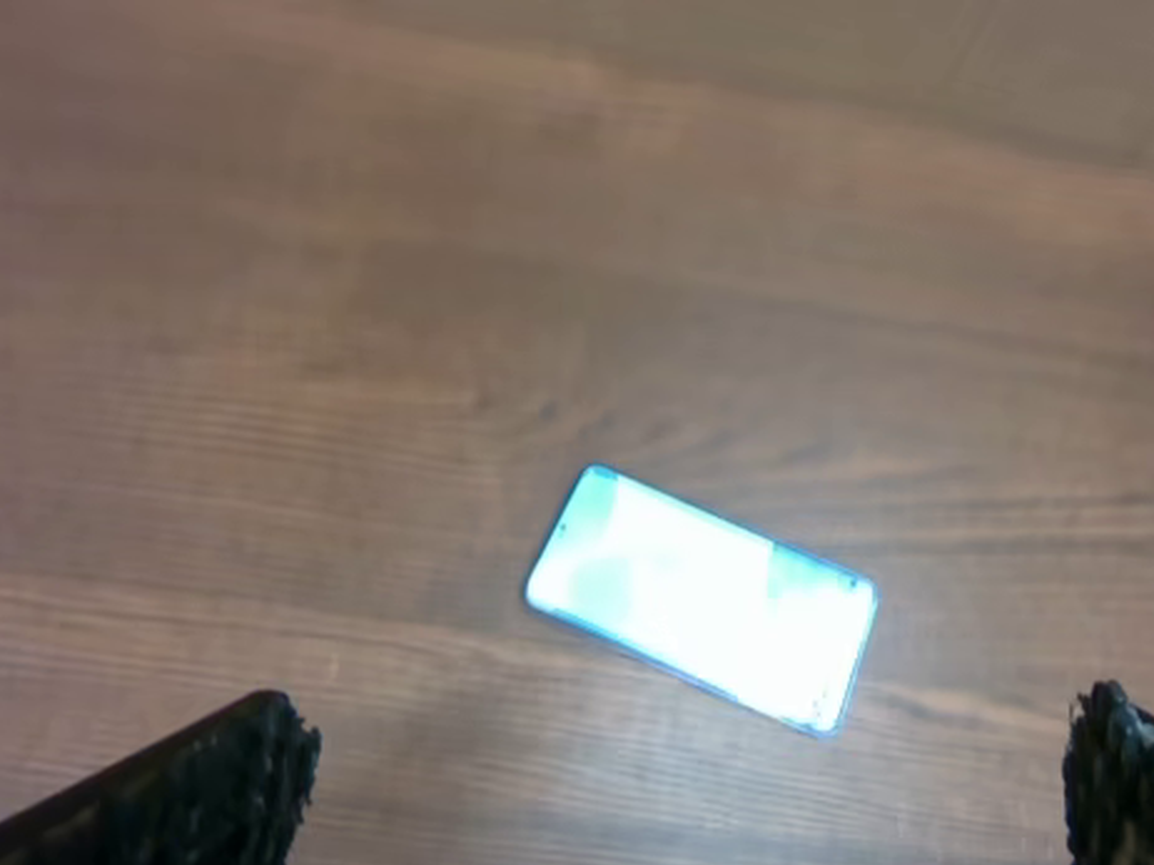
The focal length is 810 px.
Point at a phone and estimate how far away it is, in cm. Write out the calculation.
Location: (739, 611)
Endpoints: (552, 534), (857, 663)
Span in the image = sqrt((857 - 552)**2 + (663 - 534)**2) = 331 px
Real span ~ 15.5 cm
Distance = focal length * real span / span in the image = 810 * 15.5 / 331 = 37.9 cm
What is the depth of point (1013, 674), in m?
0.40
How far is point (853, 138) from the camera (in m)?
0.52
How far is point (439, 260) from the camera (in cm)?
43.8
